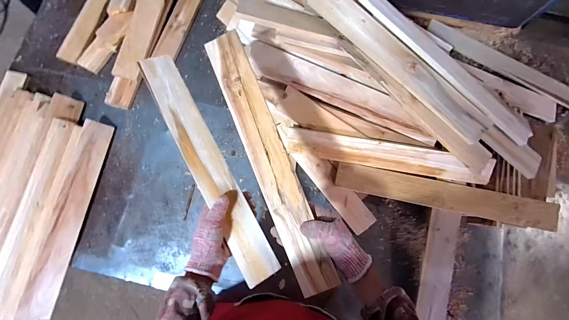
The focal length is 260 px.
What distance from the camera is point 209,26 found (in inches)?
32.58

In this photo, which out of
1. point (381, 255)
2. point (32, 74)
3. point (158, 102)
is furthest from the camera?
point (32, 74)

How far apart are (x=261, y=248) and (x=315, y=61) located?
1.438 ft

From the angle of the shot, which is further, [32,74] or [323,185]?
[32,74]

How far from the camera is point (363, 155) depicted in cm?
66.0

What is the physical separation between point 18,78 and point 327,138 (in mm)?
920

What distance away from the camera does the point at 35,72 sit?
0.77m

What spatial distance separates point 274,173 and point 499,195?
557 mm

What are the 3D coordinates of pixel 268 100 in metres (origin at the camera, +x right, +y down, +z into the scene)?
(-0.041, -0.153, 0.670)

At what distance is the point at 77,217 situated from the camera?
0.68m

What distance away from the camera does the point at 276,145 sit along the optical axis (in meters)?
0.47

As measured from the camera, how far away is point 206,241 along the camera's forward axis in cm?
45.3

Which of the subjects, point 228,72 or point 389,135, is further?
point 389,135

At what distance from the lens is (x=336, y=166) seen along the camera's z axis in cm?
69.5

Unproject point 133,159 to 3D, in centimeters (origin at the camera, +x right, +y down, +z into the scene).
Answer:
(-42.8, -0.2, 73.8)

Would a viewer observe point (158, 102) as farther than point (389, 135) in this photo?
No

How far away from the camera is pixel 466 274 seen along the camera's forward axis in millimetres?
678

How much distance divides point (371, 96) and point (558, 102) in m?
0.62

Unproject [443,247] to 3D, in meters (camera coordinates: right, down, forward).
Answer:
(0.389, 0.214, 0.639)

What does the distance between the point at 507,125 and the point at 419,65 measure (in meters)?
0.26

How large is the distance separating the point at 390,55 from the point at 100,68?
2.695 ft

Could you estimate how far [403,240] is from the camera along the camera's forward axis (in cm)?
70.1

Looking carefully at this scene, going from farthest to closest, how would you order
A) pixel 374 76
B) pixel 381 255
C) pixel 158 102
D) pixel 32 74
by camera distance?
pixel 32 74
pixel 381 255
pixel 374 76
pixel 158 102
